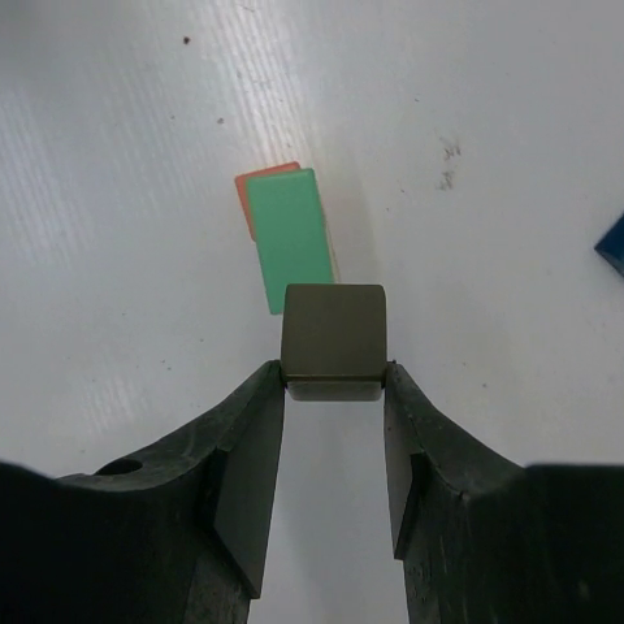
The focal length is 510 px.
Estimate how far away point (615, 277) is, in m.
0.279
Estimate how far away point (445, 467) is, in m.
0.073
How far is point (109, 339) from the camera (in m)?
0.262
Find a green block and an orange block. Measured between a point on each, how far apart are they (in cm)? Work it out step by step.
Green block: pixel (285, 204), depth ≈ 21.3 cm
Orange block: pixel (239, 182), depth ≈ 22.5 cm
Gap across the image ≈ 2.5 cm
Depth gap = 22.5 − 21.3 = 1.2 cm
Straight-line distance = √(gap across the image² + depth gap²) = √(2.5² + 1.2²) = 2.8 cm
